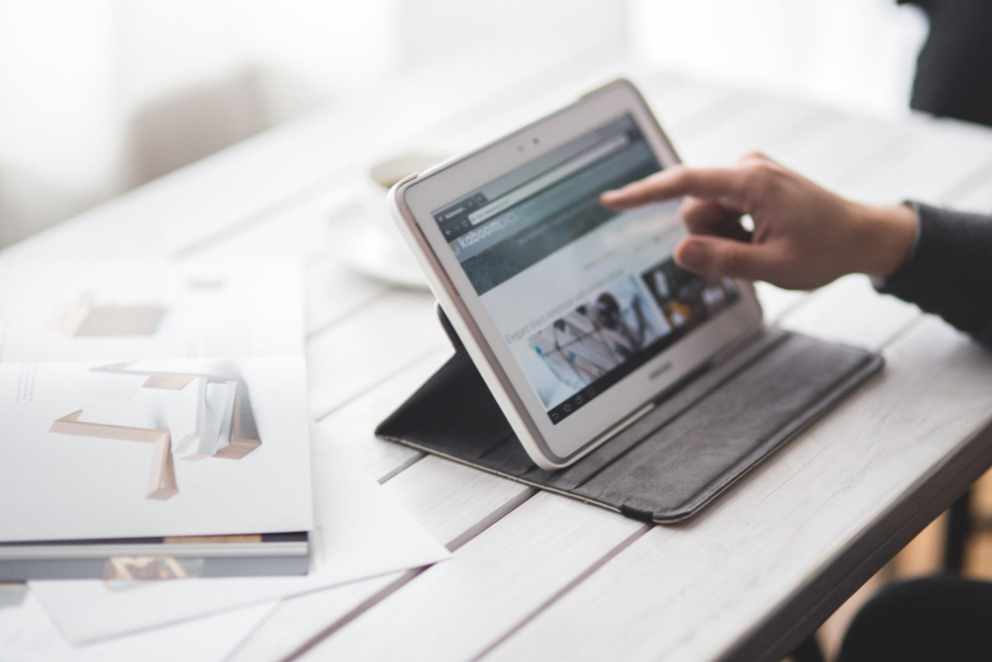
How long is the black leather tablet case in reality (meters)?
0.272 meters.
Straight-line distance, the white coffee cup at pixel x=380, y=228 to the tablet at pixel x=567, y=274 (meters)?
0.217 meters.
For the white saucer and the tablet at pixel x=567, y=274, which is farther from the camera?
The white saucer.
